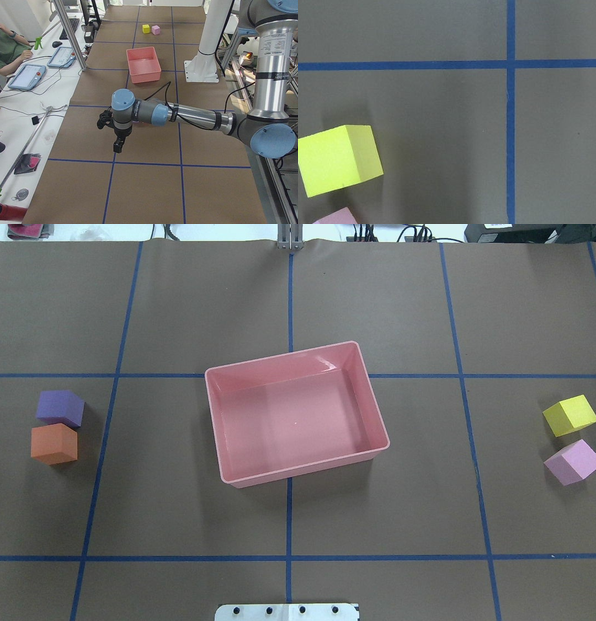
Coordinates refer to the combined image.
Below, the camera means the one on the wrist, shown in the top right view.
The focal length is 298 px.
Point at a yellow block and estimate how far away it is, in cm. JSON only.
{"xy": [337, 159], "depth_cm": 31.0}
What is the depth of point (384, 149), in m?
0.37
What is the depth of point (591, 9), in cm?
35.6
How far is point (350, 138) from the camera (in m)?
0.31
